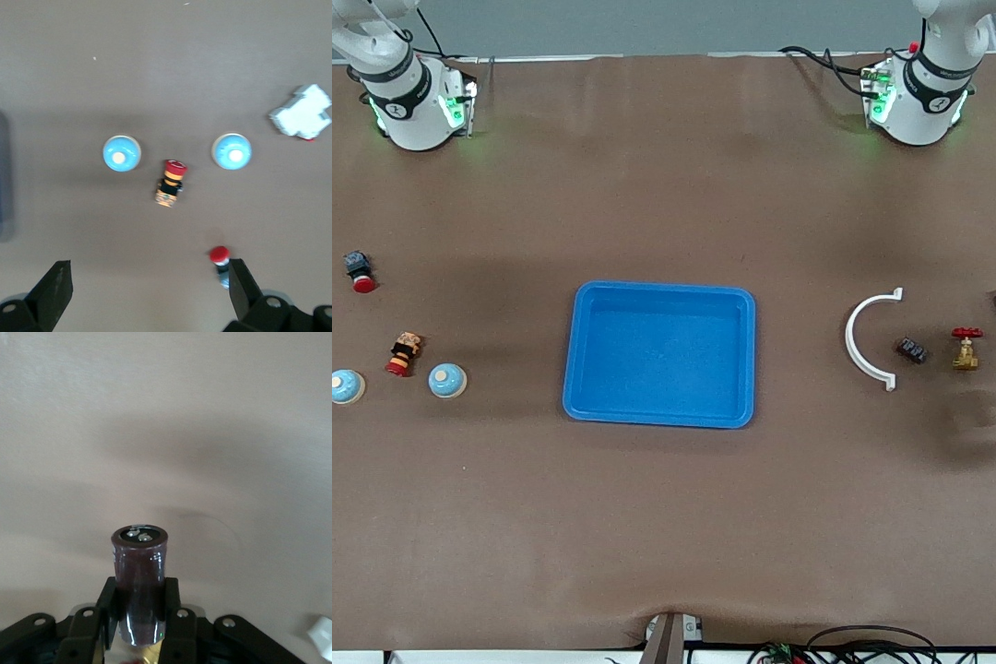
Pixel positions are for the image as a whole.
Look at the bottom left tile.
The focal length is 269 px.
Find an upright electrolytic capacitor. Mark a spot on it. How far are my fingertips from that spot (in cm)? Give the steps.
Where the fingertips would meet: pixel (141, 602), depth ≈ 16.4 cm
Upright electrolytic capacitor: pixel (140, 588), depth ≈ 13.5 cm
Forward = object depth − fingertip depth = 13.5 − 16.4 = -2.9 cm
Right of the fingertips ≈ 0.1 cm
Down from the fingertips ≈ -1.8 cm
Straight-line distance = √(forward² + right² + down²) = √((-2.9)² + 0.1² + (-1.8)²) = 3.4 cm
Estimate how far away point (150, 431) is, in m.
0.20
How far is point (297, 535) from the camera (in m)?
0.22
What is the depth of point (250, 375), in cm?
18.6
